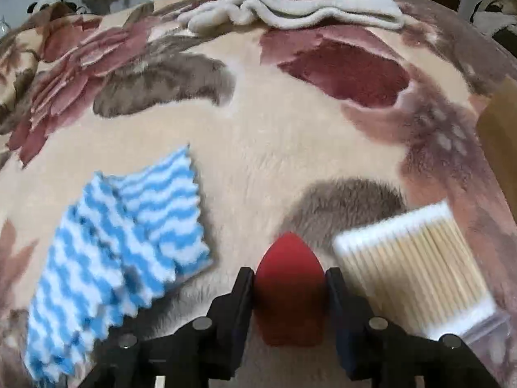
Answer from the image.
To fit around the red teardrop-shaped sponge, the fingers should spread 31 mm.
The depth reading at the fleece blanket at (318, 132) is 168 mm.
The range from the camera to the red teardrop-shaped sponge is 101 mm.
